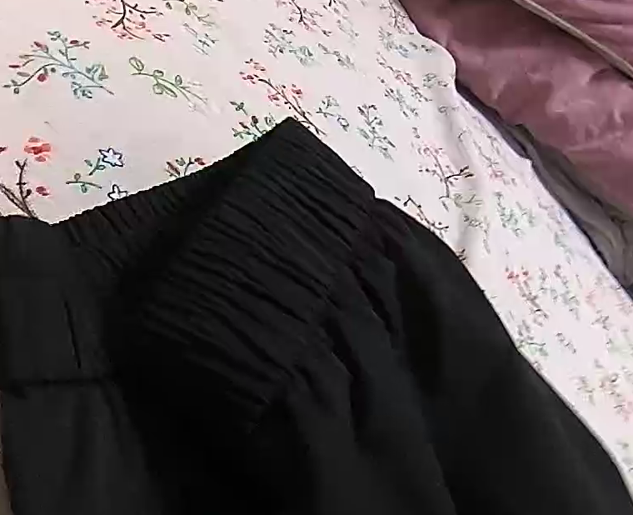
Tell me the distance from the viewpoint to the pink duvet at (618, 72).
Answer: 597mm
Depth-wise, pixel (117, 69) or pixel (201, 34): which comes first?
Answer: pixel (117, 69)
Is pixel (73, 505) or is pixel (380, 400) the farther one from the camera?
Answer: pixel (380, 400)
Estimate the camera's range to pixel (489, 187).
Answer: 436mm
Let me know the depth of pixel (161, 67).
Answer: 268mm
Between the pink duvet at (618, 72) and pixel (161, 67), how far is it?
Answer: 529mm
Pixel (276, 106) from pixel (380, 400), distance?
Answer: 205mm
